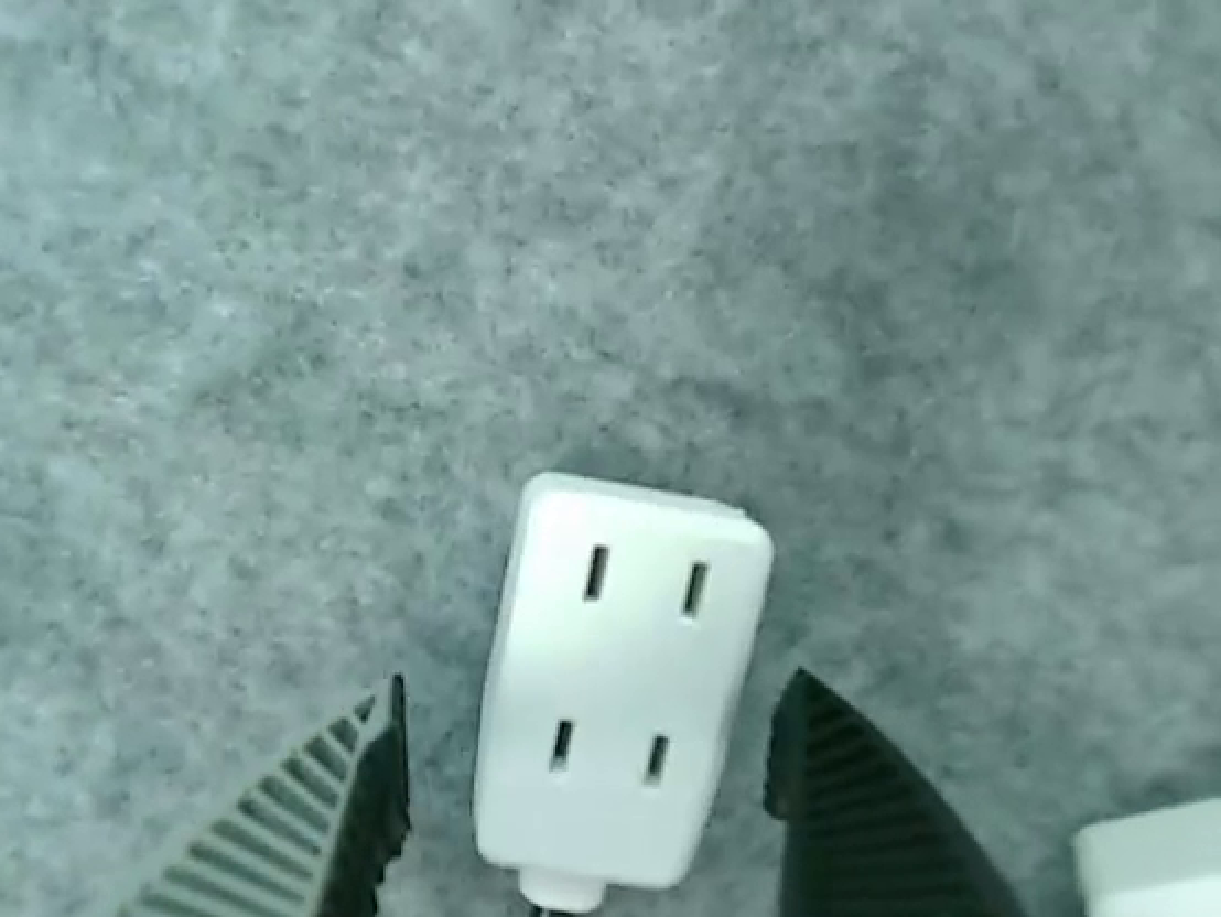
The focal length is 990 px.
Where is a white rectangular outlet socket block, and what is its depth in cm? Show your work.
Pixel: (635, 585)
Opposite edges: (488, 676), (727, 724)
Apparent size = √((727 - 488)² + (724 - 676)²) = 244 px
Actual size ≈ 3.0 cm
Distance from the camera = focal length × actual size / apparent size = 990 × 3.0 / 244 = 12.2 cm
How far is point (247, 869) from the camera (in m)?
0.091
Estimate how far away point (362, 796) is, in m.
0.105
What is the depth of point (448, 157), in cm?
13.6
